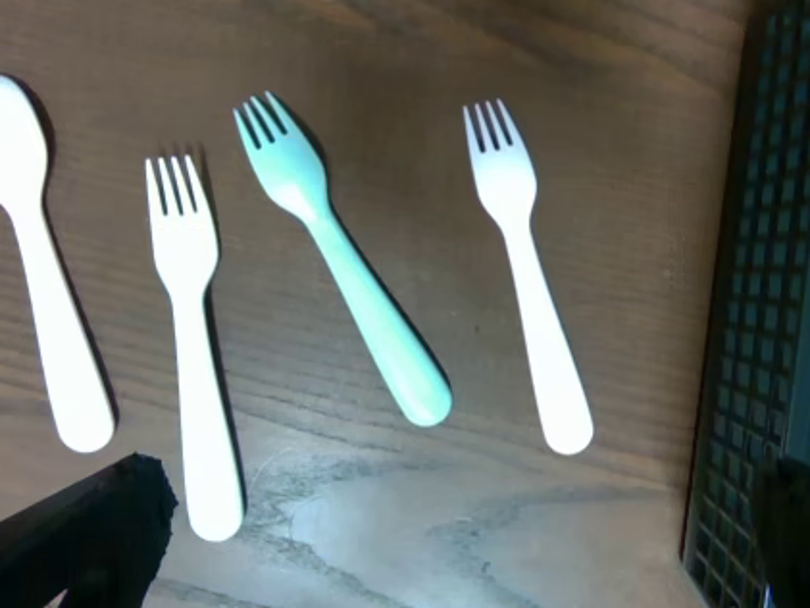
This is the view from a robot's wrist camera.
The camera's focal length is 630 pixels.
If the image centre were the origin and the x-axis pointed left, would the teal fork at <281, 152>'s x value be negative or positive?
positive
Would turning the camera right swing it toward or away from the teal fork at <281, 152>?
away from
